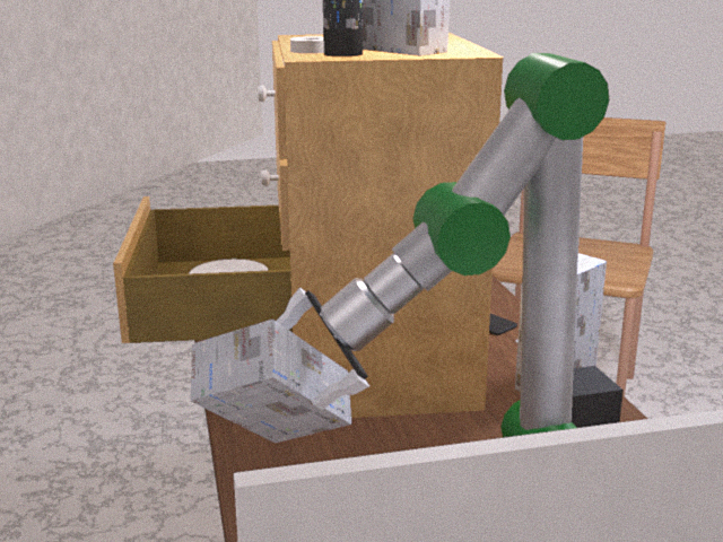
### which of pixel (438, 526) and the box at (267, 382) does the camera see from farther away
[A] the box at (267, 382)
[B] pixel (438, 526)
A

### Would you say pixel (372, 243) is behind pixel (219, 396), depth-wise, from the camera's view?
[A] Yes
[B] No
A

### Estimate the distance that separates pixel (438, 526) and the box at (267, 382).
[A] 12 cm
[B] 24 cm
B

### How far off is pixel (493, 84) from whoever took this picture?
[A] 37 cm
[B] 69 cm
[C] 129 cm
C

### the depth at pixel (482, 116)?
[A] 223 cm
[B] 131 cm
B

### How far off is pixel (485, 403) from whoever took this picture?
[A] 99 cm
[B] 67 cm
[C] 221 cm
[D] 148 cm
D

